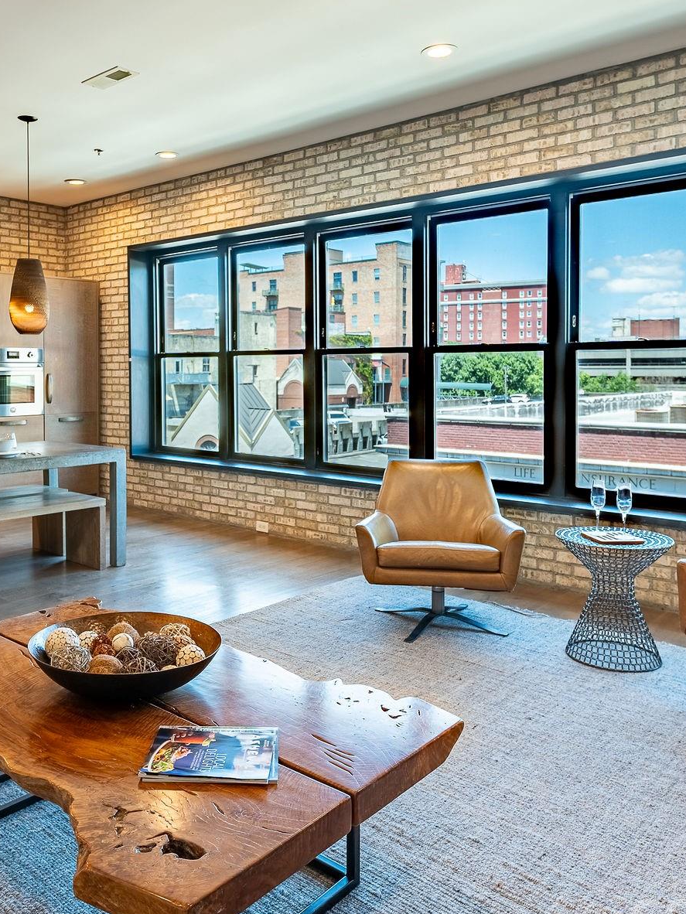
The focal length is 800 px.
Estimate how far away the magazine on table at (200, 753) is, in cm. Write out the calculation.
Endpoints: (147, 753), (278, 756)
True size ≈ 28.6 cm
Apparent size = √((278 - 147)² + (756 - 753)²) = 131 px
Distance = focal length × true size / apparent size = 800 × 28.6 / 131 = 174.7 cm
